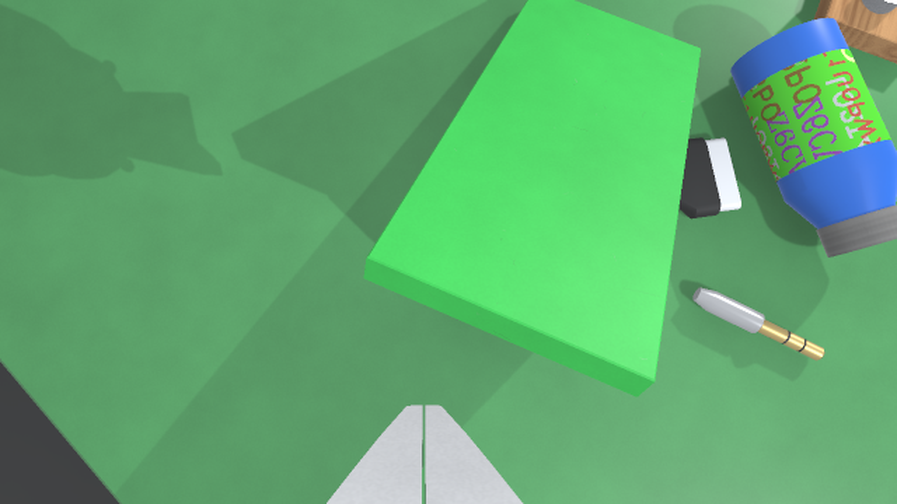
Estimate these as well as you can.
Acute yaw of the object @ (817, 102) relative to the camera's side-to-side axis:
74°
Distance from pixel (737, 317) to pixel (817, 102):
9 cm
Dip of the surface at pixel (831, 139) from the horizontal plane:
30°
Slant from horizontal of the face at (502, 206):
29°
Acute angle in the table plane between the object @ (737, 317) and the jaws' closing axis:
28°
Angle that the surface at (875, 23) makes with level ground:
0°
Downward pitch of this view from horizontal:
79°
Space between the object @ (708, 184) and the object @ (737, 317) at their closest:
3 cm
